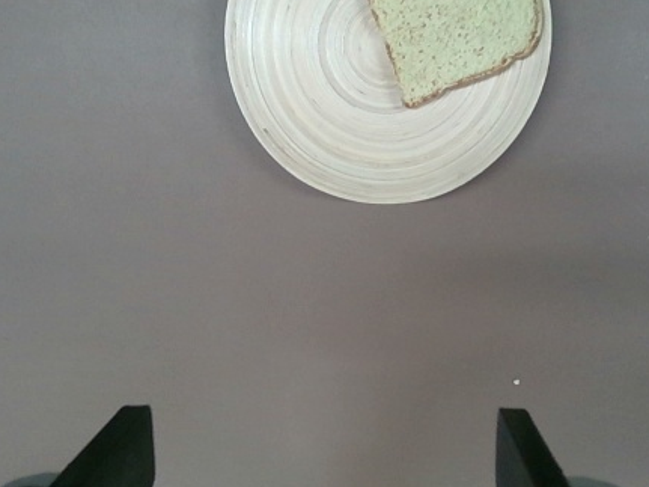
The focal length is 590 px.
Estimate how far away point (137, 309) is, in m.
0.648
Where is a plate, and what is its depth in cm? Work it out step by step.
Position in the image: (312, 73)
Opposite edges: (225, 33), (550, 33)
Span in pixels = 550 - 225 = 325 px
Physical span ≈ 31.0 cm
Distance = focal length × physical span / span in pixels = 590 × 31.0 / 325 = 56.3 cm
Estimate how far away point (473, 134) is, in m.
0.578
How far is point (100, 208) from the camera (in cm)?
62.6
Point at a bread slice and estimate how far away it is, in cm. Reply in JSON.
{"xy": [463, 18], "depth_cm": 53.7}
